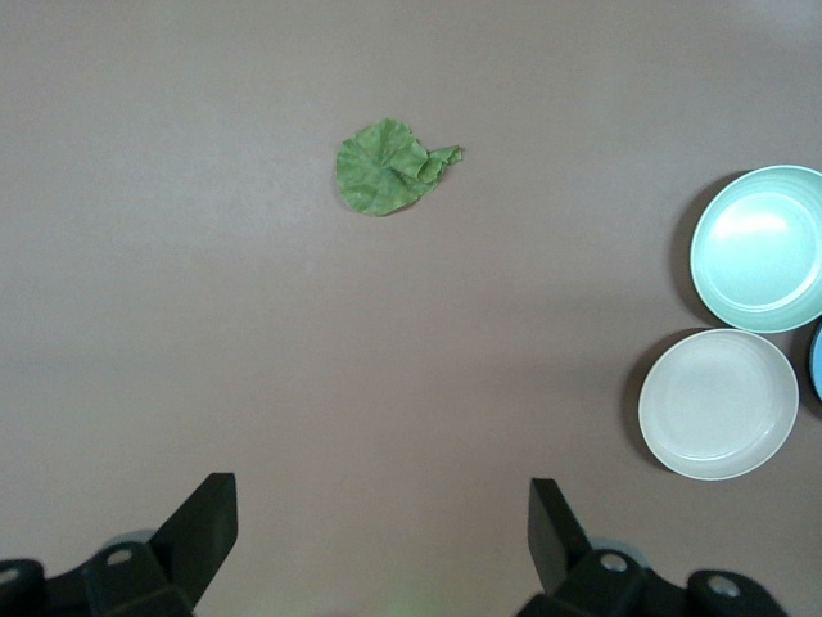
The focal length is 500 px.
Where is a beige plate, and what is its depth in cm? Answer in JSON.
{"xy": [717, 404], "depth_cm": 63.2}
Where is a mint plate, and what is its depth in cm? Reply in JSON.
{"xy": [760, 248], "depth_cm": 60.2}
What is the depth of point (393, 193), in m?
0.597
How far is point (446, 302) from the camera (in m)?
0.626
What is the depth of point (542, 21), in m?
0.574
